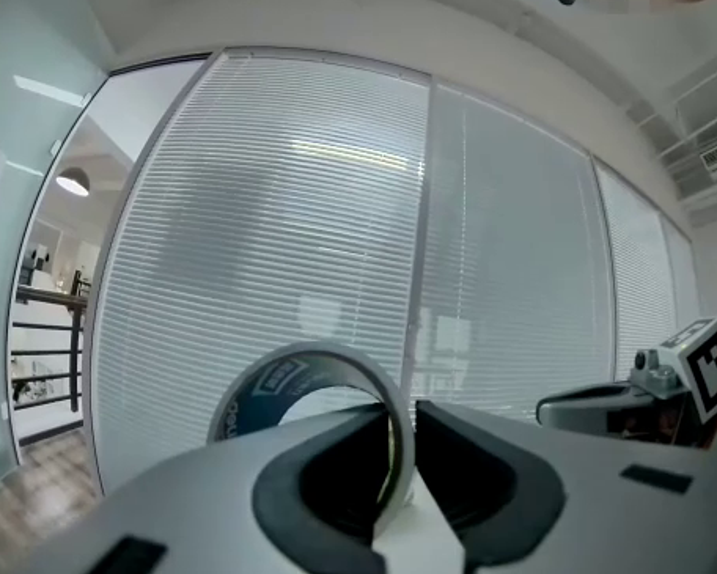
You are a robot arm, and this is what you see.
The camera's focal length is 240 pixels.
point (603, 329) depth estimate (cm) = 68.3
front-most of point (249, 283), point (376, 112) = point (249, 283)
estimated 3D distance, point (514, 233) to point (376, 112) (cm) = 65.9
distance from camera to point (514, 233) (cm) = 71.6
